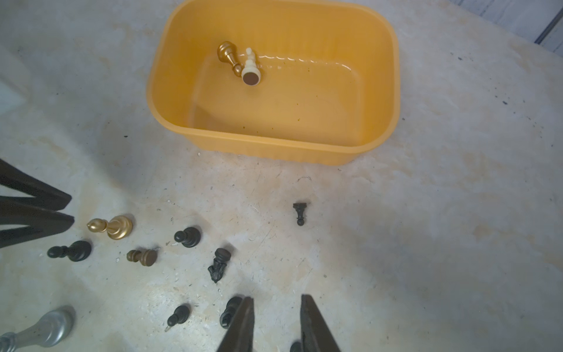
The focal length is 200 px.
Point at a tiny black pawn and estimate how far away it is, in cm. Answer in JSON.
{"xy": [179, 318], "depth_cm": 19.1}
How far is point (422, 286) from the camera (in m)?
0.21
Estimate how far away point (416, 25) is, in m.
0.29
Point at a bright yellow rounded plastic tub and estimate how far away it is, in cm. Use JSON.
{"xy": [319, 111], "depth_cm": 25.2}
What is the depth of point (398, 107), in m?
0.18
